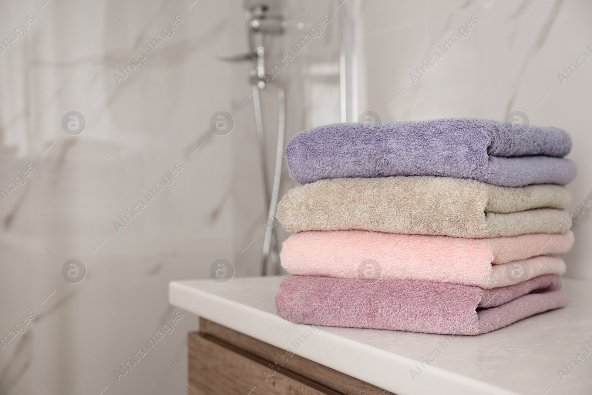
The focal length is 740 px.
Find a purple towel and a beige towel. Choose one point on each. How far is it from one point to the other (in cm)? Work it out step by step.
Purple towel: at (434, 151), depth ≈ 86.7 cm
Beige towel: at (424, 207), depth ≈ 86.9 cm
Offset across the image ≈ 6.6 cm
Depth offset = 86.9 - 86.7 = 0.2 cm
Total distance = √(offset across the image² + depth offset²) = √(6.6² + 0.2²) = 6.6 cm
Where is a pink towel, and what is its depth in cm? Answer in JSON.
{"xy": [415, 303], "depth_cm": 86.3}
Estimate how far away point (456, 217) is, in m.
0.852
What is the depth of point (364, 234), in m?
0.927
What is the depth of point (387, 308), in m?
0.874
